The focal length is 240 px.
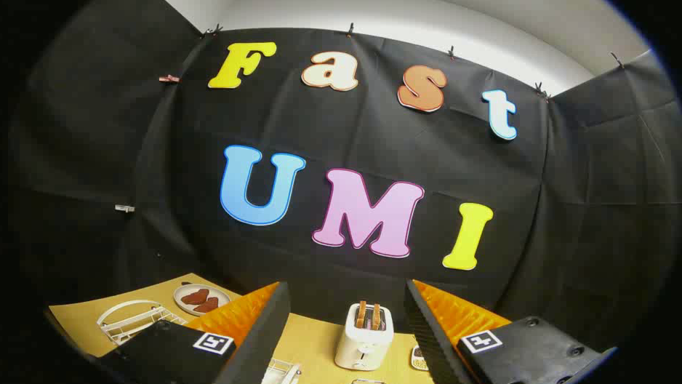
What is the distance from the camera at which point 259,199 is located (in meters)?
0.862

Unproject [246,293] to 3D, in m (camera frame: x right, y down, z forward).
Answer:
(-0.387, 0.473, 0.836)

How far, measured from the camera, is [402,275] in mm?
833

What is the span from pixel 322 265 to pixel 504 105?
115.7 cm

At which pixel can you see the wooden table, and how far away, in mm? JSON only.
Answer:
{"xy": [316, 353], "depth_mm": 539}

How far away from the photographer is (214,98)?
0.893m

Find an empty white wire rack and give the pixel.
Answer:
[131, 321]

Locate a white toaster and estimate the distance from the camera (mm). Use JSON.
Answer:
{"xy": [363, 339], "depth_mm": 463}

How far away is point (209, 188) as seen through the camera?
2.848 ft

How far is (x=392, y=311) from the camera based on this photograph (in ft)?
2.686

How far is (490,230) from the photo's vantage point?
2.758ft

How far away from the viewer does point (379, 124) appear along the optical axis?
2.911ft

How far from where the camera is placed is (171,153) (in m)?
0.879

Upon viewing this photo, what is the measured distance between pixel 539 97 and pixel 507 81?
0.829 ft

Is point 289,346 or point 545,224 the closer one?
point 289,346

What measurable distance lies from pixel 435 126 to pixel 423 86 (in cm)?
22.1

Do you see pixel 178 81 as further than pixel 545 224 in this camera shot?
Yes

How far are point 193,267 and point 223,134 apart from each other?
2.241ft

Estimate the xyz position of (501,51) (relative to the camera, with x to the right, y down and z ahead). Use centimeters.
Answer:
(94.7, -96.8, 92.9)

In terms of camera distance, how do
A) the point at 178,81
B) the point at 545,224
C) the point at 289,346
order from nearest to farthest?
1. the point at 289,346
2. the point at 545,224
3. the point at 178,81
